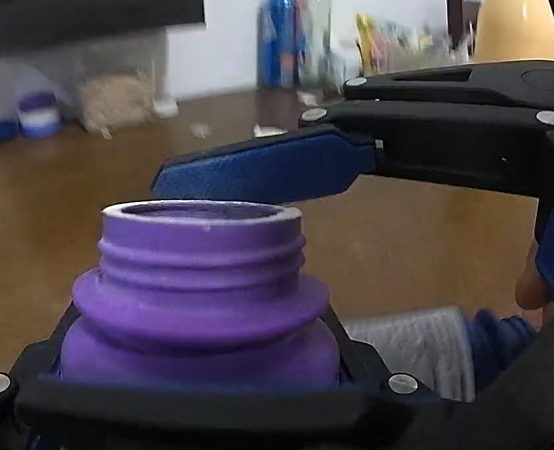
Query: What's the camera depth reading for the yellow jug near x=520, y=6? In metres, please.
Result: About 0.41 meters.
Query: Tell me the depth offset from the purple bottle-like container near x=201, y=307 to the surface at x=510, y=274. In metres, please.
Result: About 0.21 meters.
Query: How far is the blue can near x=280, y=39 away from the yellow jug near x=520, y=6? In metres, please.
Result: About 0.39 meters.
